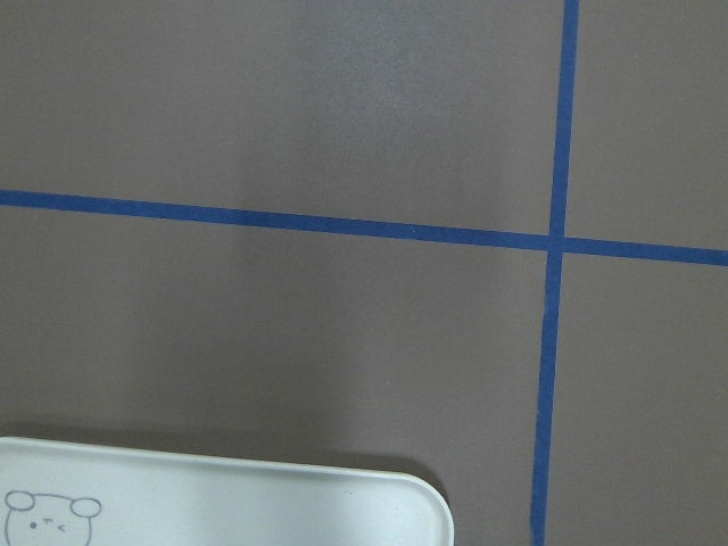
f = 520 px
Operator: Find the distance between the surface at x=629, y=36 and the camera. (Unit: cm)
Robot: 34.8 centimeters
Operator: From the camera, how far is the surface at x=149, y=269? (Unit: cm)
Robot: 33.8 centimeters
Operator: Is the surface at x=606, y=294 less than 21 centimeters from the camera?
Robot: no
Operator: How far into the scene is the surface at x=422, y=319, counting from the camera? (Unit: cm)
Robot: 33.9 centimeters
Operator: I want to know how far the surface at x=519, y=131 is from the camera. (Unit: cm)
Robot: 34.4 centimeters
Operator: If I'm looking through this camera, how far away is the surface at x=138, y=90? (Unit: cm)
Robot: 34.2 centimeters
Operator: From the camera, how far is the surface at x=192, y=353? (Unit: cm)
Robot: 33.6 centimeters
